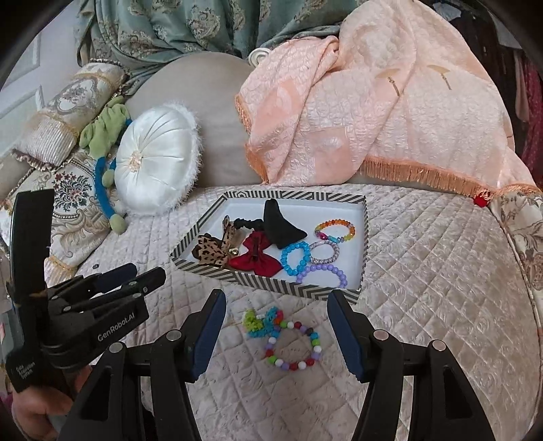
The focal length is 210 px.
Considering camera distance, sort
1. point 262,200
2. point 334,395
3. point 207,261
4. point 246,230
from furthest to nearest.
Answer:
point 262,200
point 246,230
point 207,261
point 334,395

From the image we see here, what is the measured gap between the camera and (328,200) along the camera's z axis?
16.55 inches

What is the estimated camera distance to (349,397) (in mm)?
167

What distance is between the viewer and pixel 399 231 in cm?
34.1

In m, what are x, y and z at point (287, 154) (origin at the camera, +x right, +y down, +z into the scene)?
(0.038, -0.226, 0.518)

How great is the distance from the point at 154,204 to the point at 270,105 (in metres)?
0.428

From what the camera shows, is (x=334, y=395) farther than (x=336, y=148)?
No

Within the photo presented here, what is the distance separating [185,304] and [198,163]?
40.5cm

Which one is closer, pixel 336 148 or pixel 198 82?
pixel 336 148

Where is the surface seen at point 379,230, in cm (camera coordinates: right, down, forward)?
(19.8, -2.0, 35.6)

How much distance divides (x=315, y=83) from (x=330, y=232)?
1.273 ft

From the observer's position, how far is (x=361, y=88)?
0.370 metres

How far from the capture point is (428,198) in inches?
15.61

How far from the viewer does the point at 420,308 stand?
0.736ft

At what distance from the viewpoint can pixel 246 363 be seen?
22.3 centimetres

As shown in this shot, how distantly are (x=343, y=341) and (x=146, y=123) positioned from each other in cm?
72.1

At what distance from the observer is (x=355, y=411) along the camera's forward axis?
0.501 ft

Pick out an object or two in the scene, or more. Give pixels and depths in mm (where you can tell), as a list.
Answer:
- striped tray (272, 285): 287 mm
- red bow (256, 260): 334 mm
- black pouch (280, 227): 361 mm
- multicolour bead bracelet (294, 346)
